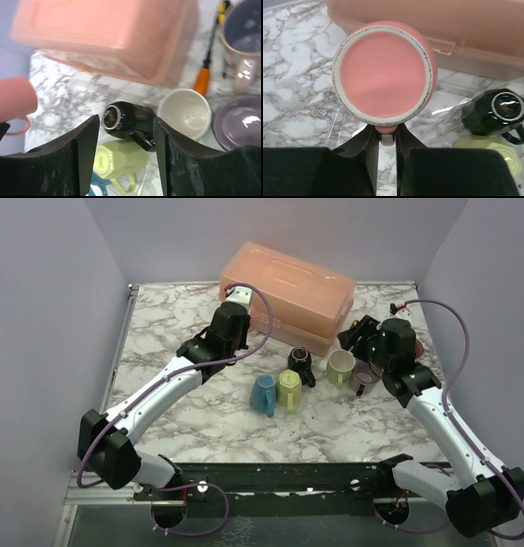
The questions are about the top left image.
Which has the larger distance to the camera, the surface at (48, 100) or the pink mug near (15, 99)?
surface at (48, 100)

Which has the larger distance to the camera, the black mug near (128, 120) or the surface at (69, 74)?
surface at (69, 74)

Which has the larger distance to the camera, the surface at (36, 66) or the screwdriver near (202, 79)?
surface at (36, 66)

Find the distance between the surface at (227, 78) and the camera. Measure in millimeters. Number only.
309

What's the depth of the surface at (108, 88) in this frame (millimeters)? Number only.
478

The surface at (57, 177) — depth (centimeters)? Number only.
6.8

